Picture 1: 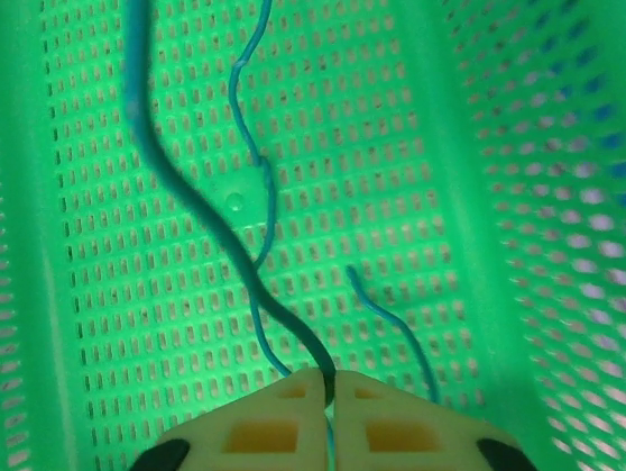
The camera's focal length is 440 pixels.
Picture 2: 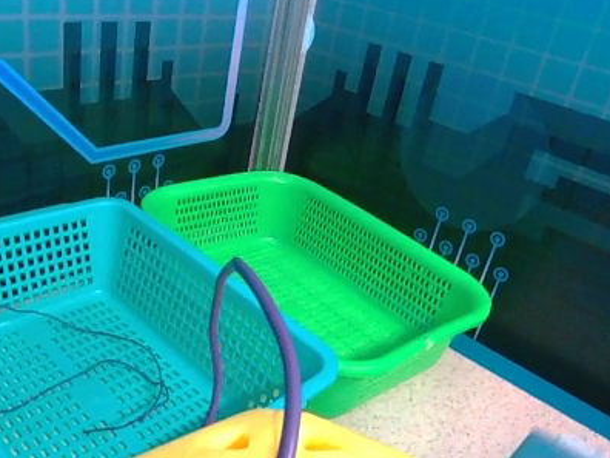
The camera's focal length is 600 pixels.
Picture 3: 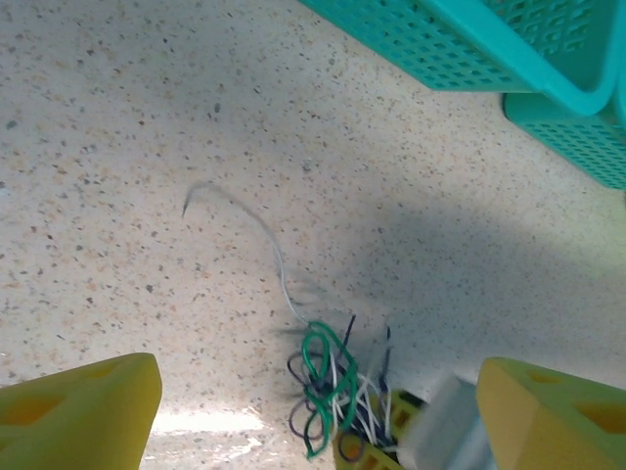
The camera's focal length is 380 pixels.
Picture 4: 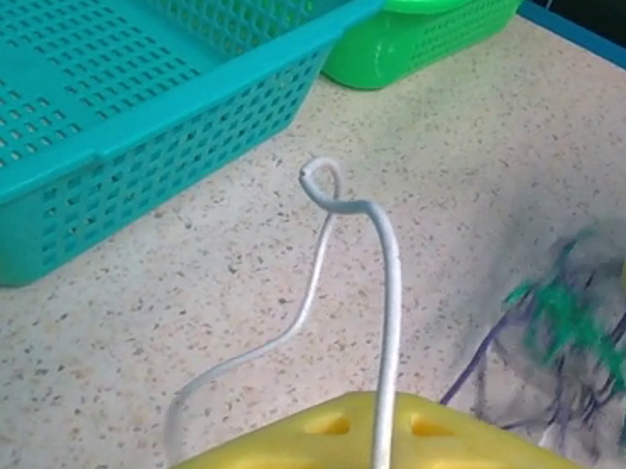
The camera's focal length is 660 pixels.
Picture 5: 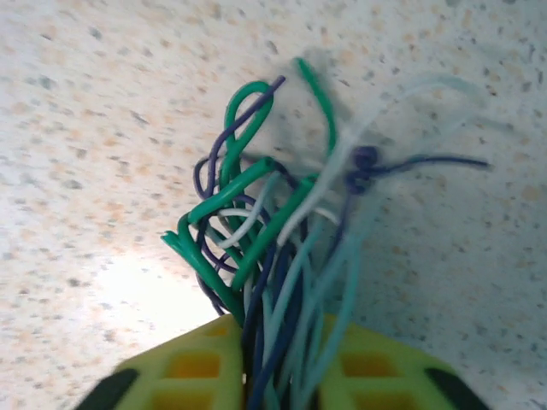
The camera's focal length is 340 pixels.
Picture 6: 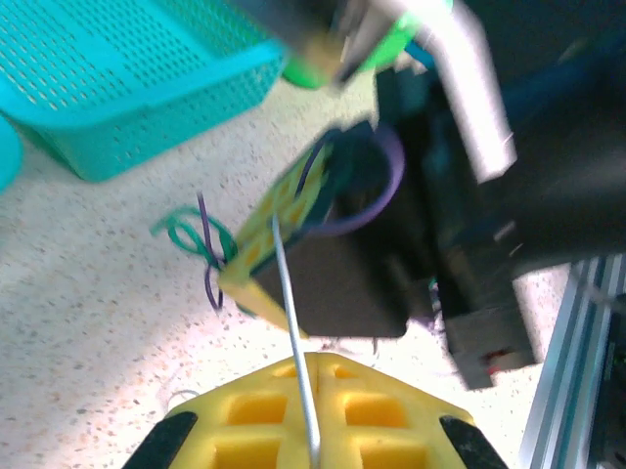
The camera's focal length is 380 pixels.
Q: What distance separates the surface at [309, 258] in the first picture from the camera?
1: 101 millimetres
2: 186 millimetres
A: 2: 186 millimetres
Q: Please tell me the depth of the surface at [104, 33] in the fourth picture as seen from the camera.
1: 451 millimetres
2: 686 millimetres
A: 1: 451 millimetres
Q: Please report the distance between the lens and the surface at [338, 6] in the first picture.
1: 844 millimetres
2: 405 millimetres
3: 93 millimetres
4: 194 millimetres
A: 4: 194 millimetres
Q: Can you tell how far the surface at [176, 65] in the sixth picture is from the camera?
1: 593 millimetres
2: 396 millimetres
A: 2: 396 millimetres
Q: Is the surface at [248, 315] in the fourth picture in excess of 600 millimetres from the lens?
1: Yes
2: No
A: 2: No
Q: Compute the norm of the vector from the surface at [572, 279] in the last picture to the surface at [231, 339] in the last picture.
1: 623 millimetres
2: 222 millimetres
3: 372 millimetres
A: 3: 372 millimetres
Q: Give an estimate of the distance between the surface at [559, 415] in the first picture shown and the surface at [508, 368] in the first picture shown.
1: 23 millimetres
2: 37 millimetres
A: 1: 23 millimetres
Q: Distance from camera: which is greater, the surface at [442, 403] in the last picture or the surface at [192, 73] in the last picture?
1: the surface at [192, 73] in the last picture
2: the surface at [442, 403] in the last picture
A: 1: the surface at [192, 73] in the last picture
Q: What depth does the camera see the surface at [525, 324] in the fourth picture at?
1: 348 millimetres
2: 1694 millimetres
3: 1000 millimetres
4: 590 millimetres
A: 1: 348 millimetres
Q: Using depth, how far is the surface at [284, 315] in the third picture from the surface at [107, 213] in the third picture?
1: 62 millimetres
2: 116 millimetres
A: 2: 116 millimetres
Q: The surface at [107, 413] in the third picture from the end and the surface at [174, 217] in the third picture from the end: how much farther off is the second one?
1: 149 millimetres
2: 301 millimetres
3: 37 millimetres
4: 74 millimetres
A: 4: 74 millimetres
